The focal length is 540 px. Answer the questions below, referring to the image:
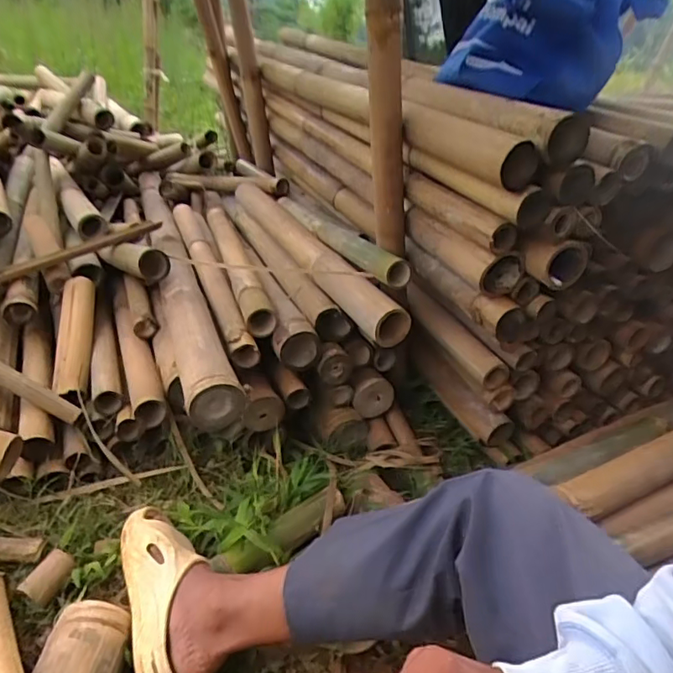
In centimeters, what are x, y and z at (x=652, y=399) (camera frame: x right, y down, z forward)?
(66.1, 13.1, 112.3)

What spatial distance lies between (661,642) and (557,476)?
0.55m

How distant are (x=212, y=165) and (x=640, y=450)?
1.76 m

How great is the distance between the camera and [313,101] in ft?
4.59

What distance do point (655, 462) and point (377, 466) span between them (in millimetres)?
450

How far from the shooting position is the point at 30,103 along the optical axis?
2285 millimetres

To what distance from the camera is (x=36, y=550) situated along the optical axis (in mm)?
746

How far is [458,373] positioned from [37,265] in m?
0.87

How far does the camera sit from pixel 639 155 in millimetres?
775

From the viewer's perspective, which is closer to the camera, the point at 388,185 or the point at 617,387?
the point at 388,185

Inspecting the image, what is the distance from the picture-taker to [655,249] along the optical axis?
921 millimetres

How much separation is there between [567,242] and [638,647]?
1.941 ft

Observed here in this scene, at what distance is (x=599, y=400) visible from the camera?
1.07 meters

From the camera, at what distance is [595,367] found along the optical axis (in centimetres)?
102.8

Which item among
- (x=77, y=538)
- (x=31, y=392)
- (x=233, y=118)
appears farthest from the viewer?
(x=233, y=118)

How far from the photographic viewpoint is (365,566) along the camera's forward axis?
57.9 cm

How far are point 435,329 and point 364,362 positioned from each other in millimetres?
161

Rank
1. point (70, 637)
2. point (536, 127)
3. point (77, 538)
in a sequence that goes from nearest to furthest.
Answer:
point (70, 637)
point (536, 127)
point (77, 538)

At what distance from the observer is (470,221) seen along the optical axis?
0.81m

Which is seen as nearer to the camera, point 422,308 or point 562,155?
point 562,155

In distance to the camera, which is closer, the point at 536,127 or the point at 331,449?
the point at 536,127

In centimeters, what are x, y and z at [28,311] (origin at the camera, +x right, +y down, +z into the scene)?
(-59.9, -4.8, 104.3)

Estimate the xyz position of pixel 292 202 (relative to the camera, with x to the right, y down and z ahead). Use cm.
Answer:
(-11.7, -35.6, 142.8)
